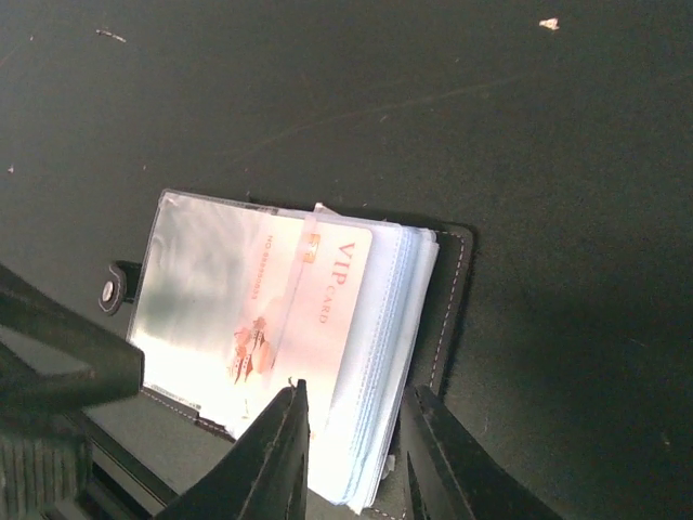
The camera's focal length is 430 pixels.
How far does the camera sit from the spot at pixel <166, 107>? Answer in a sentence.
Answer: Measured from the camera, the spot at pixel <166, 107> is 9.4 in away.
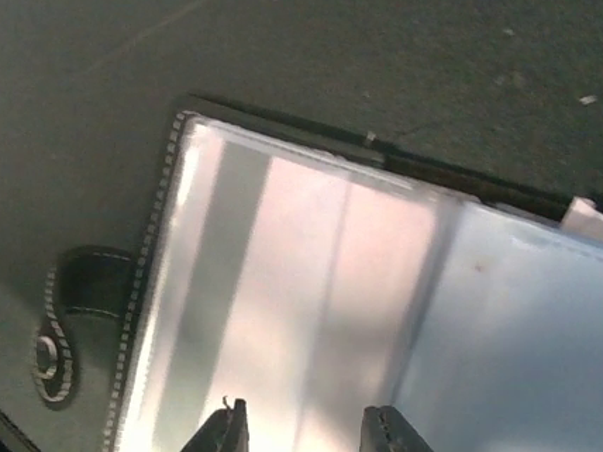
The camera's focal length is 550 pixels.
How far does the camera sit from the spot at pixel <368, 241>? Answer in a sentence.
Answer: Measured from the camera, the spot at pixel <368, 241> is 4.1 in away.
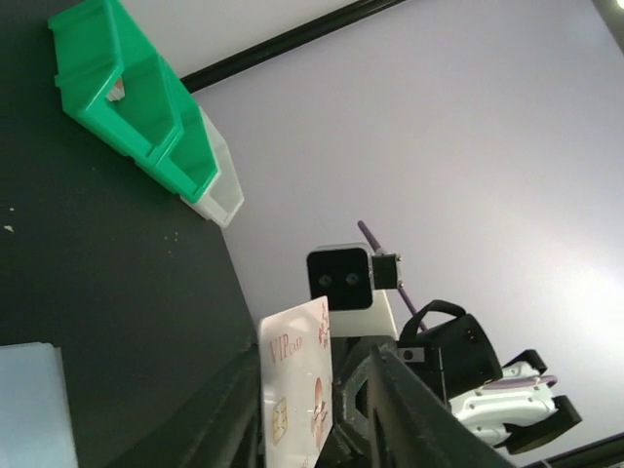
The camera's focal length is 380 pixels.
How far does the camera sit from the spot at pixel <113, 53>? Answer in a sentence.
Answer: Measured from the camera, the spot at pixel <113, 53> is 15.3 in away.
